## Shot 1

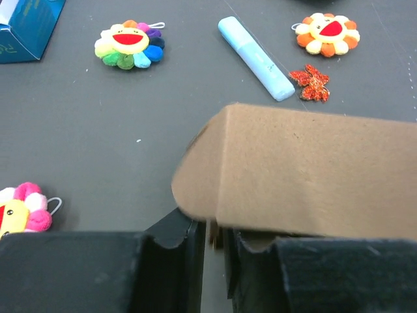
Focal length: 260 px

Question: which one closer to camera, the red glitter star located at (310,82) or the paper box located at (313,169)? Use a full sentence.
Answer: In the depth comparison of the red glitter star located at (310,82) and the paper box located at (313,169), the closer one is the paper box.

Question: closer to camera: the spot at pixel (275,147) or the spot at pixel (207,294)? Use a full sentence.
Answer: The nearer to the camera, of the spot at pixel (275,147) and the spot at pixel (207,294), is the spot at pixel (275,147).

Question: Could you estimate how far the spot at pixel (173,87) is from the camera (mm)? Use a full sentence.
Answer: The range from the camera to the spot at pixel (173,87) is 258mm.

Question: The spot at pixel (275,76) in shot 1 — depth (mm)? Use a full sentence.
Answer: The spot at pixel (275,76) in shot 1 sits 251mm from the camera.

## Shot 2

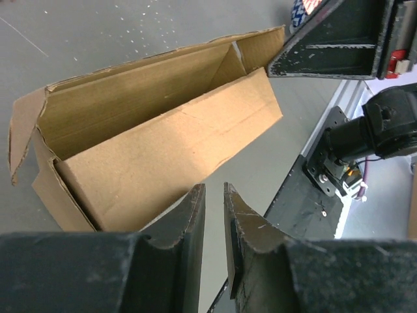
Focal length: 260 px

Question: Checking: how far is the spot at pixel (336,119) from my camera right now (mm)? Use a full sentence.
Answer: The distance between the camera and the spot at pixel (336,119) comes out to 470mm.

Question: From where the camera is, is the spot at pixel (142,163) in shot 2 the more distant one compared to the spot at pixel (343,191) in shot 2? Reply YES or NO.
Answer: NO.

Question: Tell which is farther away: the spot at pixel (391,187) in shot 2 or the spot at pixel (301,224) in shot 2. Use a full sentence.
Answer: Of the spot at pixel (391,187) in shot 2 and the spot at pixel (301,224) in shot 2, the camera is farther from the spot at pixel (391,187) in shot 2.

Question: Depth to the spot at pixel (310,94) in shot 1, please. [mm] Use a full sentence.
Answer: The camera sees the spot at pixel (310,94) in shot 1 at a depth of 251mm.

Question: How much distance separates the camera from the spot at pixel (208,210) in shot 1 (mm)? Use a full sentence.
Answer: The spot at pixel (208,210) in shot 1 is at a depth of 85mm.

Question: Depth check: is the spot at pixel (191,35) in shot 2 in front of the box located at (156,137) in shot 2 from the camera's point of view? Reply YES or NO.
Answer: NO.

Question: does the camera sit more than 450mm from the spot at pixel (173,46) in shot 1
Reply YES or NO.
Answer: NO.

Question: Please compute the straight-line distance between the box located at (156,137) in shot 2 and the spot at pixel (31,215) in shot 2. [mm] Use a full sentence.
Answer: Going straight from the box located at (156,137) in shot 2 to the spot at pixel (31,215) in shot 2 covers 115mm.

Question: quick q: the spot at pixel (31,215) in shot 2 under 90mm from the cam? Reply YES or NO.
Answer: NO.

